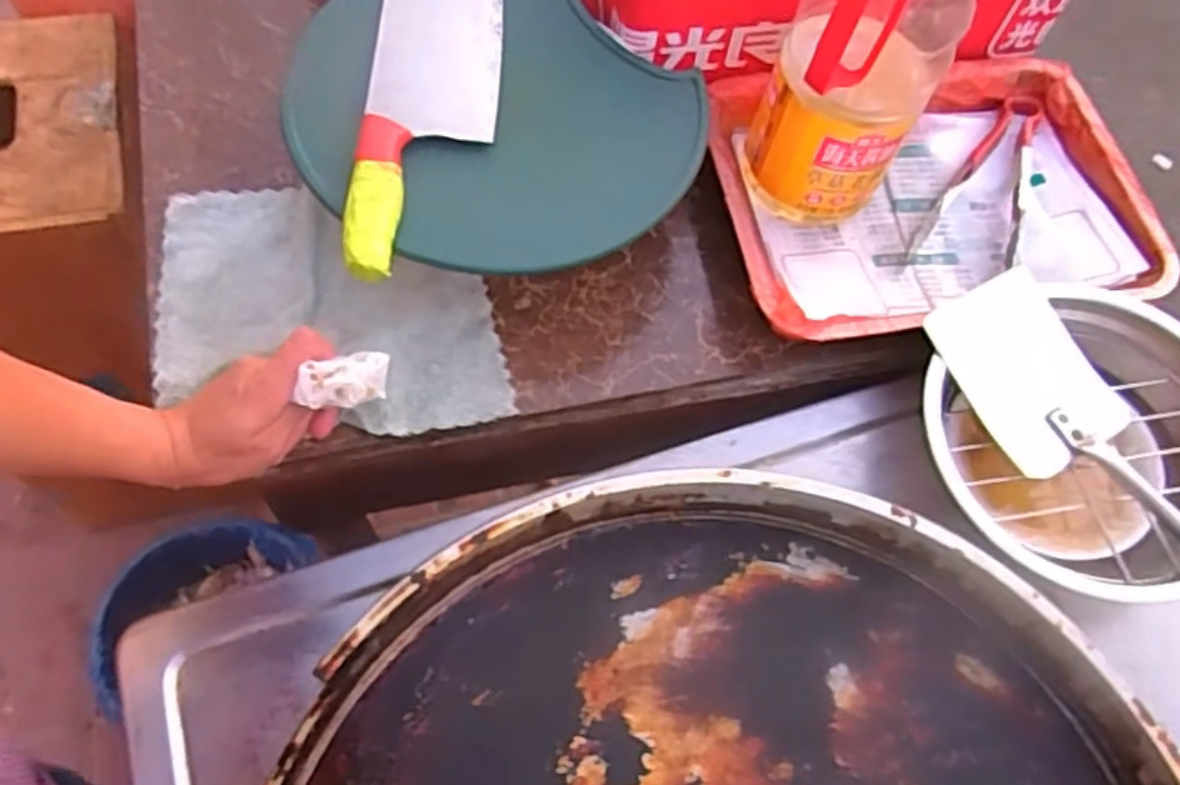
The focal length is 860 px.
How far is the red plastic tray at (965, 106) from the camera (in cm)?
72.6
